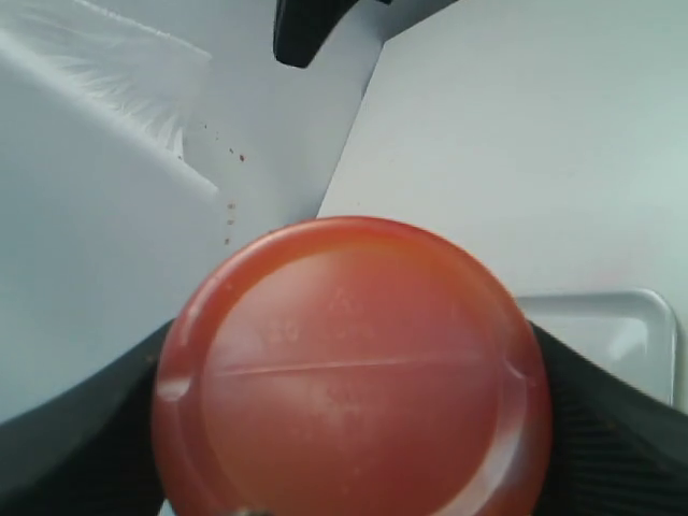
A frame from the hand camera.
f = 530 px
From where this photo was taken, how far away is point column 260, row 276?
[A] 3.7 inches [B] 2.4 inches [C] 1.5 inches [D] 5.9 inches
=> A
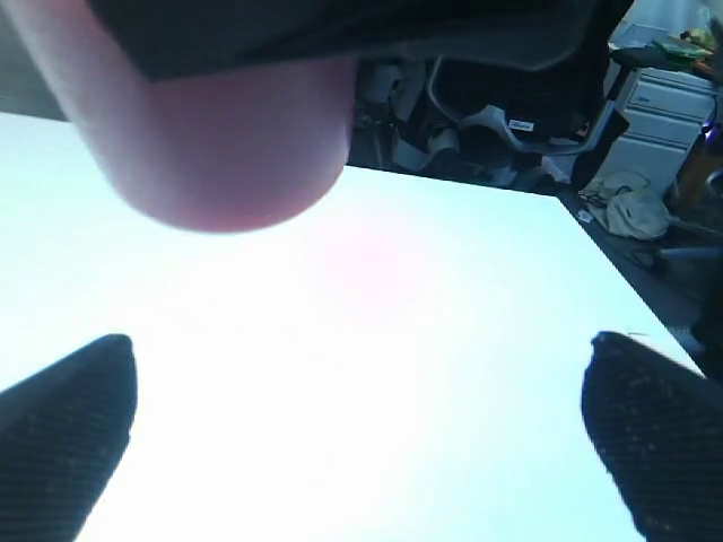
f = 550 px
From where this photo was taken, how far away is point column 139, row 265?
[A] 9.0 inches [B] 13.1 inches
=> B
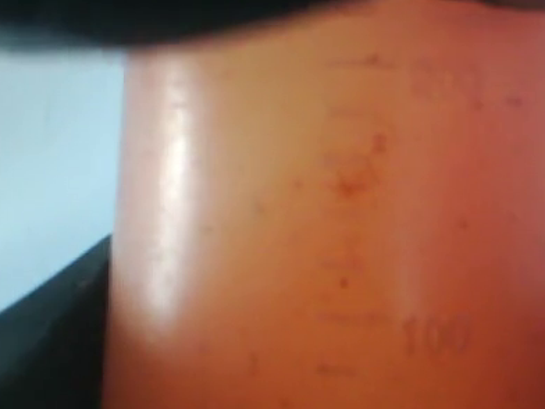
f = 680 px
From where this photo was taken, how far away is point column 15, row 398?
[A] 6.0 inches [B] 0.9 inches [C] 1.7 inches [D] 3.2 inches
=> D
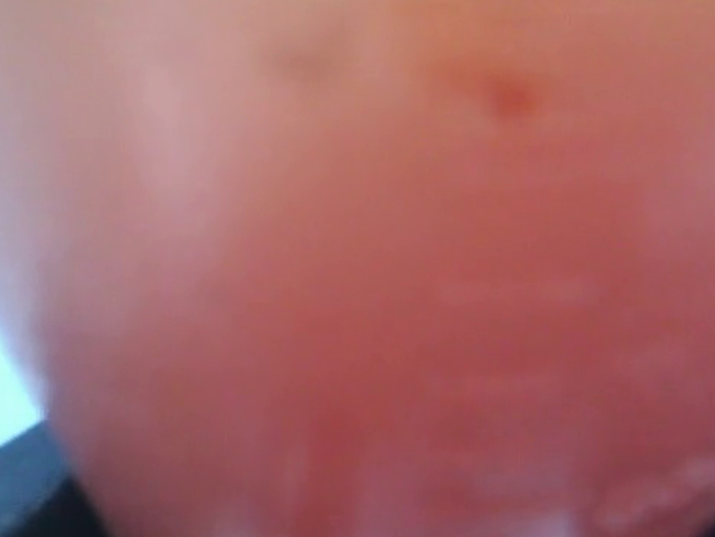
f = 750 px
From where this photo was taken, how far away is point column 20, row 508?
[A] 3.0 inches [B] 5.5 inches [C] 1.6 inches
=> A
